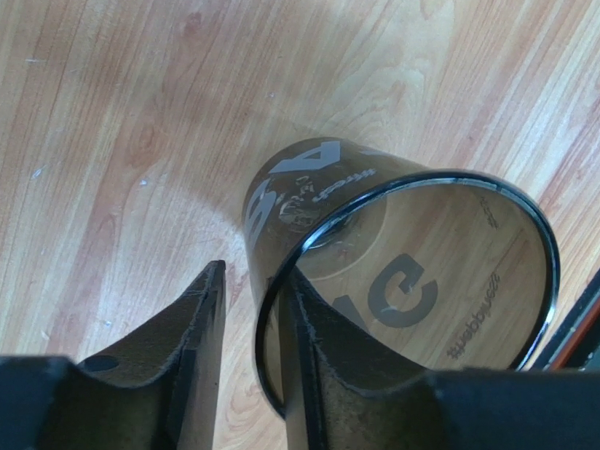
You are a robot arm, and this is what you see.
How far off is the cup at (395, 265) from whoever took this picture? -> 19.5 centimetres
Please tell me whether the point at (164, 30) or the point at (20, 364) is farther from the camera. -> the point at (164, 30)
Could you check if the point at (18, 178) is closer to the camera than 10 centimetres? -> no
Straight-line distance, the point at (110, 9) to the cup at (395, 265)? -> 14.4 centimetres
If you measured straight from the point at (165, 97) to the point at (339, 151) with a ruler, what would you get? -> 6.9 centimetres
